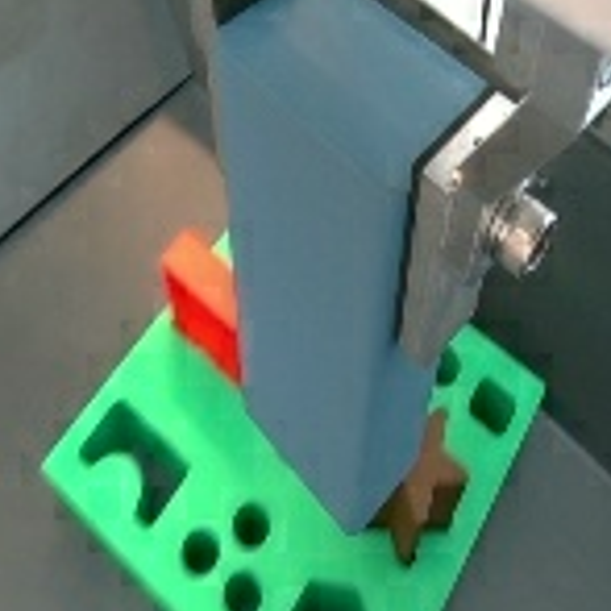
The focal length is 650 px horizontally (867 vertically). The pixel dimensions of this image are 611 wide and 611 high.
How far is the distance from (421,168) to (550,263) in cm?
34.9

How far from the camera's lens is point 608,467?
449mm

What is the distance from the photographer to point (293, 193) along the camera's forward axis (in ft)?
0.441

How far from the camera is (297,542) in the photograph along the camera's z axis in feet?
1.223

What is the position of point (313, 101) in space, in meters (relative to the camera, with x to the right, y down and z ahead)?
(0.002, -0.029, 0.124)

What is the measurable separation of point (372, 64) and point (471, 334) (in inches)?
12.95

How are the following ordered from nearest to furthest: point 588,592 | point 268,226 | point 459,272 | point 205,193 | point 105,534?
1. point 459,272
2. point 268,226
3. point 105,534
4. point 588,592
5. point 205,193

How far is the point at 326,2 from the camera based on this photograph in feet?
0.461

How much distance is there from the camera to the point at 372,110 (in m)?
0.121

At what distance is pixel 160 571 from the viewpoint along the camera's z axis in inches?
14.28

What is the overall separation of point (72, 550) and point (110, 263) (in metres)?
0.177

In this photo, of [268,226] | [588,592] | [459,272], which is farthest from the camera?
[588,592]

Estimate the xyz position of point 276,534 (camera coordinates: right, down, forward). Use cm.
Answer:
(-1.7, 10.0, 37.4)

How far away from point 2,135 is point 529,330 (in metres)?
0.422

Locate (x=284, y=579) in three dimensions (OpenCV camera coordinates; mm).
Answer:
(-12, 117, 363)

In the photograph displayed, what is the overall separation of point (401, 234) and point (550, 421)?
0.390 m

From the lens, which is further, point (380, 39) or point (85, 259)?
point (85, 259)

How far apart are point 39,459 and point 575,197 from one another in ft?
1.242

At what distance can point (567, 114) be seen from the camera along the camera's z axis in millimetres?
96

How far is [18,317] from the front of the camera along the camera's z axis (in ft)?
1.616

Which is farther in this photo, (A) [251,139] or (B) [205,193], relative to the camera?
(B) [205,193]

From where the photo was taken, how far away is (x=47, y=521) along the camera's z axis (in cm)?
42.4

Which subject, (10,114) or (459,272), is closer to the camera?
(459,272)
